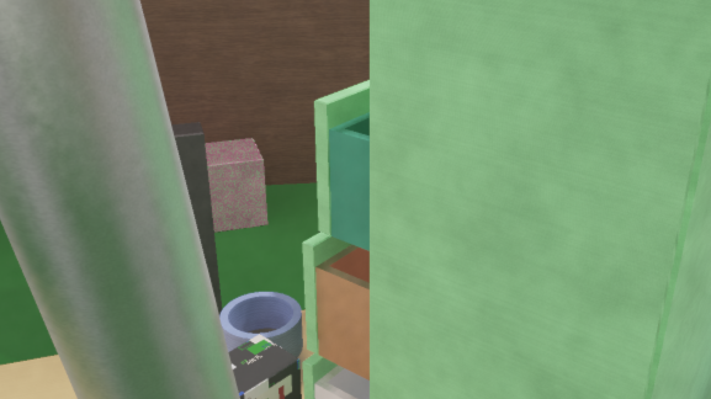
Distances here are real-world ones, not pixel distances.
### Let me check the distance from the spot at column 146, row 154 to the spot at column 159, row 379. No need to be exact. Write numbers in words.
Four inches.

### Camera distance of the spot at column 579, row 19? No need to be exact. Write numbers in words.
Fifteen inches.

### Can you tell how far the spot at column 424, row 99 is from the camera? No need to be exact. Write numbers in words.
Eighteen inches.

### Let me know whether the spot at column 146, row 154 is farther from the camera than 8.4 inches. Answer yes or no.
Yes.

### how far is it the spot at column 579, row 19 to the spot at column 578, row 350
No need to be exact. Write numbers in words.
Eight inches.

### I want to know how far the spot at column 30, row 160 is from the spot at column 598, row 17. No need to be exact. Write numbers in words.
Eleven inches.

